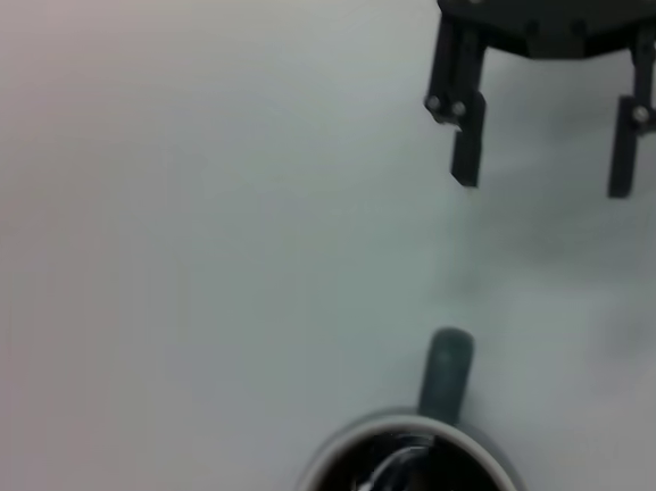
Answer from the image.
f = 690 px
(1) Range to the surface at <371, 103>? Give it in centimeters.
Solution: 36.4
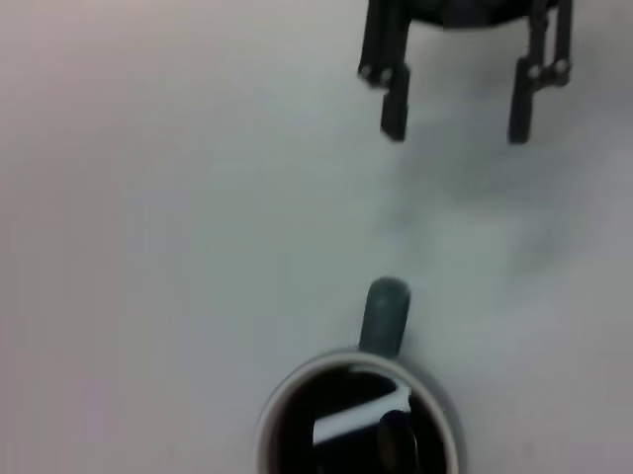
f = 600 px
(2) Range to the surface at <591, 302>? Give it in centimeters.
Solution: 31.1
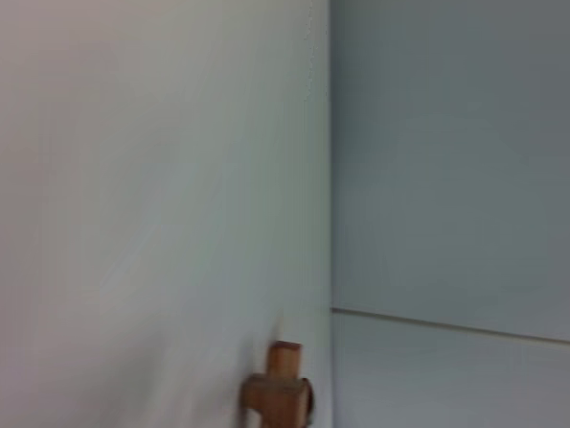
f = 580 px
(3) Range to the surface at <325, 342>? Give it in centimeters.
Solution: 68.8
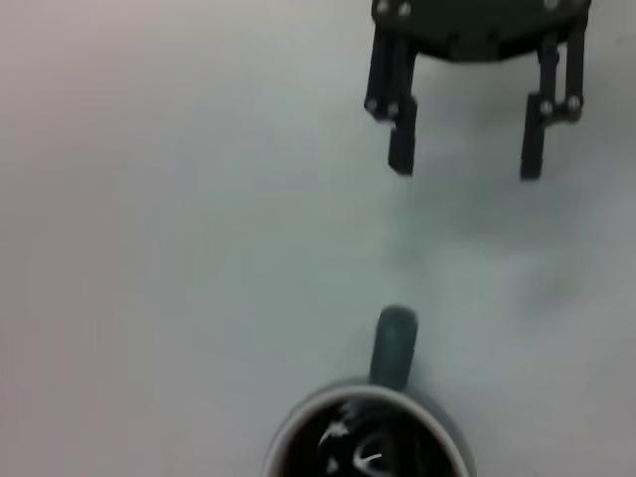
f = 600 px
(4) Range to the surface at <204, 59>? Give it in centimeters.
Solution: 38.5
